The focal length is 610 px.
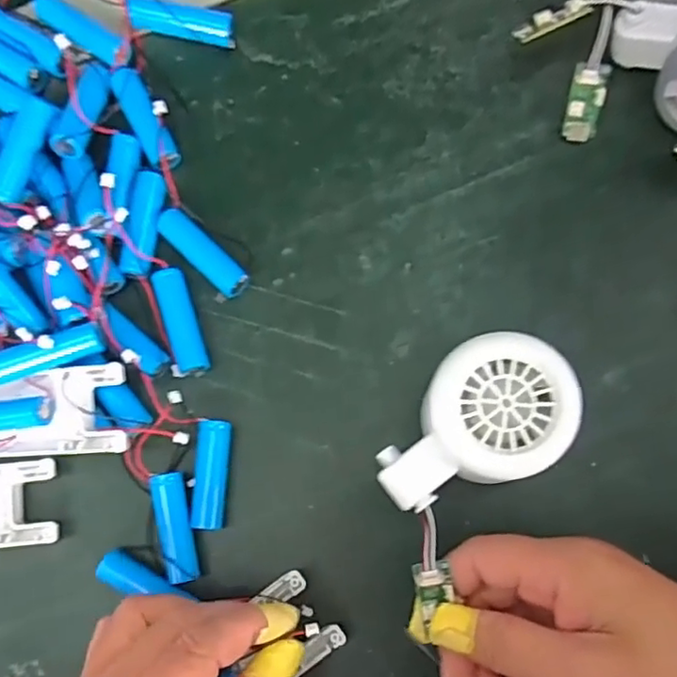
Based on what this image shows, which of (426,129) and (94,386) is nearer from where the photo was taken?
(94,386)

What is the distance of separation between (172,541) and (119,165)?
183 mm

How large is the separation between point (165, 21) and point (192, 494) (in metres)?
0.230

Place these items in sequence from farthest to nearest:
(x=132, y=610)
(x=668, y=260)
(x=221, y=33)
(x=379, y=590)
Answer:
(x=221, y=33) > (x=668, y=260) > (x=379, y=590) > (x=132, y=610)

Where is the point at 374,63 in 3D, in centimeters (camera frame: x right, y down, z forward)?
(1.9, -13.4, 33.4)

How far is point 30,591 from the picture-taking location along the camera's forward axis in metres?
0.274

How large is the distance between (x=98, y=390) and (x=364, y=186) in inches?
6.38

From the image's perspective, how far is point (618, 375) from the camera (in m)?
0.285

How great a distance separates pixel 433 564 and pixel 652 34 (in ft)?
0.836

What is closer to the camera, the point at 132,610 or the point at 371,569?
the point at 132,610

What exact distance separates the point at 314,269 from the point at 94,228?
0.335 feet

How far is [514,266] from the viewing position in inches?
11.89

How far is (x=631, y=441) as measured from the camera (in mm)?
276

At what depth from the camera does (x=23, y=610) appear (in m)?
0.274

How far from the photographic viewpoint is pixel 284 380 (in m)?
0.298

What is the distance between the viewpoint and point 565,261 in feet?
0.989

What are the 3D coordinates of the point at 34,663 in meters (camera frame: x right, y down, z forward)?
(-0.144, 0.154, 0.270)

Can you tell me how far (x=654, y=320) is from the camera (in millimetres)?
291

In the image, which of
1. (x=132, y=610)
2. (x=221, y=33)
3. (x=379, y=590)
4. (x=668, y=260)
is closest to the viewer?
(x=132, y=610)

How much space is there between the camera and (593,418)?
0.919 ft

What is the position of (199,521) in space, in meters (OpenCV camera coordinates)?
(-0.064, 0.085, 0.271)

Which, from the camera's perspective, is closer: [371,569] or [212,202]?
[371,569]

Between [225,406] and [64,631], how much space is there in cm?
13.0
